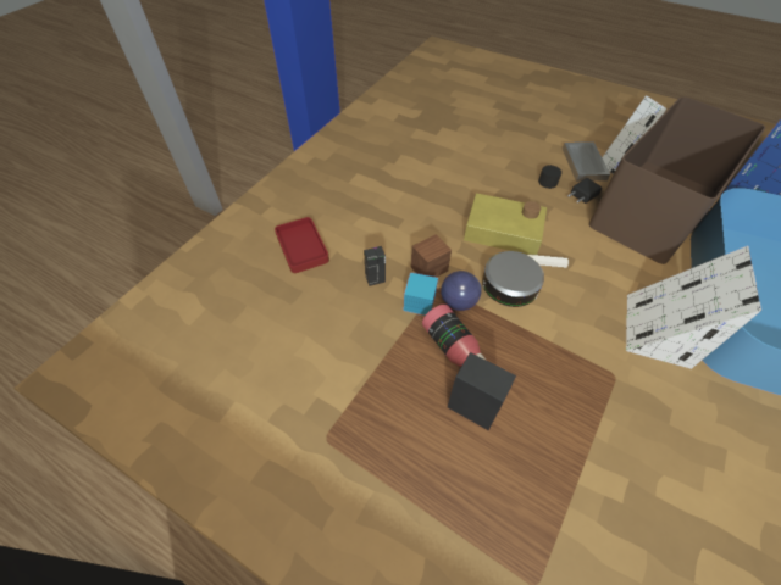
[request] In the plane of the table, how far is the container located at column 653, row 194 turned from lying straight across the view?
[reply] 48°
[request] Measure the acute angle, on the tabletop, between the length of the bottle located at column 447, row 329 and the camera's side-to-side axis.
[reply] 59°
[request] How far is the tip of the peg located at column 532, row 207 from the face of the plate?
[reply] 0.5 inches
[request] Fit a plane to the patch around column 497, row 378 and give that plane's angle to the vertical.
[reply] 90°
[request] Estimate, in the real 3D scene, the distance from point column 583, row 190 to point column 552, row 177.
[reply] 2.3 inches
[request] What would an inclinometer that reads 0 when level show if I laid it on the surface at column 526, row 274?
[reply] 0°
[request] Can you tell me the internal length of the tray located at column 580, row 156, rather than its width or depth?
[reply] 3.4 inches
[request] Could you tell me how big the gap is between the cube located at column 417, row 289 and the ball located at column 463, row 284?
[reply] 0.3 inches
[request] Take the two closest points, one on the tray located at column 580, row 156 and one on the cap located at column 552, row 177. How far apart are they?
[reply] 1.4 inches
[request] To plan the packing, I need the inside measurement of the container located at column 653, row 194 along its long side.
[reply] 9.3 inches
